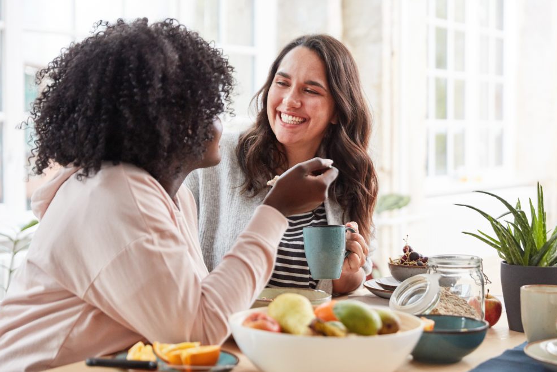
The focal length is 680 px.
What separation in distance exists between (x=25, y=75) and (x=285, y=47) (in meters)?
1.39

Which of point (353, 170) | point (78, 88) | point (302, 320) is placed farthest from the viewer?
point (353, 170)

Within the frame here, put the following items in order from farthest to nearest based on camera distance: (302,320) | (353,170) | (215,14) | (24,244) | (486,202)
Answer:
(486,202) → (215,14) → (24,244) → (353,170) → (302,320)

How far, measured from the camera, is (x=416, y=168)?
4.48 meters

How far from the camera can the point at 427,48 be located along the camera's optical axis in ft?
17.1

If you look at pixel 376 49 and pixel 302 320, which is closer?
pixel 302 320

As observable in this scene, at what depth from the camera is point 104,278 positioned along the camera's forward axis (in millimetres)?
1092

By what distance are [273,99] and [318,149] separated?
23 centimetres

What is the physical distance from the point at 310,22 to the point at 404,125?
915mm

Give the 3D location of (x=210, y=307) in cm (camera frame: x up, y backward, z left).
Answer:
(-20, -113, 11)

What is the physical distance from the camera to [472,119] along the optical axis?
18.9 feet

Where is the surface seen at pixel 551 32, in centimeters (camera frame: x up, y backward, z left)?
(137, -603, -243)

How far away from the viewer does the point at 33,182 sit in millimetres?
3144

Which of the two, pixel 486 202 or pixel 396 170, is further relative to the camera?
pixel 486 202

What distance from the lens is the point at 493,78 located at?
6.03 metres

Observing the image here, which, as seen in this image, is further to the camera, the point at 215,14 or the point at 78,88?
the point at 215,14

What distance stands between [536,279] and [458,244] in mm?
3974

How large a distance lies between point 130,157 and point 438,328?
63cm

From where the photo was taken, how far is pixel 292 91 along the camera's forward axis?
2.13 metres

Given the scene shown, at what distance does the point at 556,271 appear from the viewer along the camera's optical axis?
136 cm

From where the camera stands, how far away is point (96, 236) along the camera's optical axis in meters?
1.10

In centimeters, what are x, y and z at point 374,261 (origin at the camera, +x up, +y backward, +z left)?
(-47, -420, -60)

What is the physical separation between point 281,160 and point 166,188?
35.5 inches
